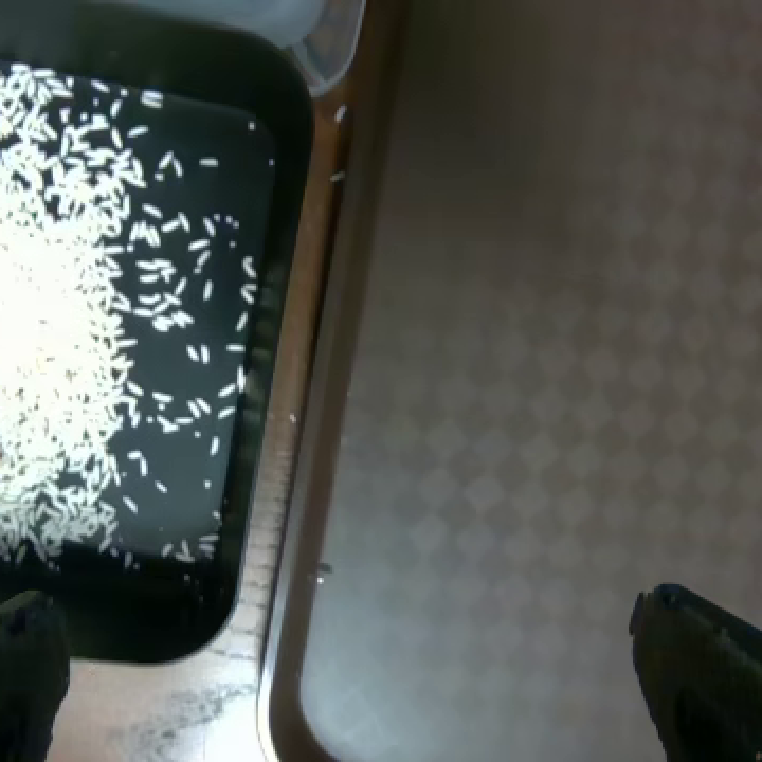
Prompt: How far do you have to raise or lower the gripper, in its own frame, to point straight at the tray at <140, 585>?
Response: down by 9.7 cm

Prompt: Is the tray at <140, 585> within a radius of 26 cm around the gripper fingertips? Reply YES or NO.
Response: YES

